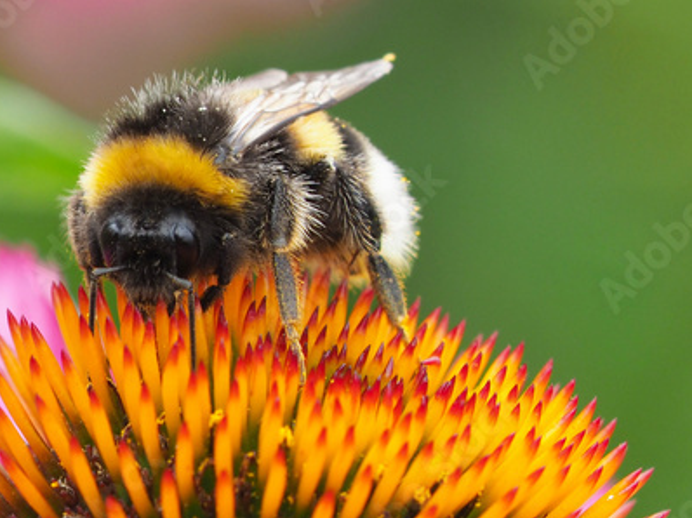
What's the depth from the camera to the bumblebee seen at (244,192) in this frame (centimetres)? 15.5 cm
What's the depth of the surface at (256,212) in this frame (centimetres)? 15.5 cm
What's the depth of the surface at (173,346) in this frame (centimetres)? 14.7 cm
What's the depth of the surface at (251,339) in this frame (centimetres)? 15.1 cm
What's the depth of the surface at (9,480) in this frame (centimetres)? 14.8 cm
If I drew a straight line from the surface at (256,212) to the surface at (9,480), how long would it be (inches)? 0.7 in
